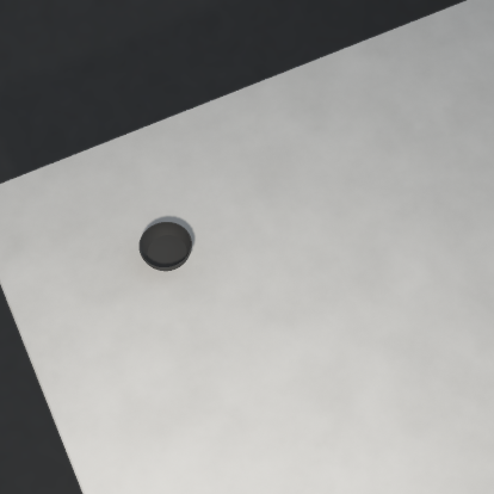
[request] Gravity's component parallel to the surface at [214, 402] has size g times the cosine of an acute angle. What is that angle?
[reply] About 90 deg
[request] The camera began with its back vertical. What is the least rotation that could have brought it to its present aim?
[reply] About 62 deg
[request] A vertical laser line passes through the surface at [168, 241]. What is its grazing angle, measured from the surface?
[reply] About 88 deg
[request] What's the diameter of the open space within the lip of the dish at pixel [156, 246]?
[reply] About 5.3 cm
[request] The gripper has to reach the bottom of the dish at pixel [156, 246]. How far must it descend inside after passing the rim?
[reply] About 1.7 cm
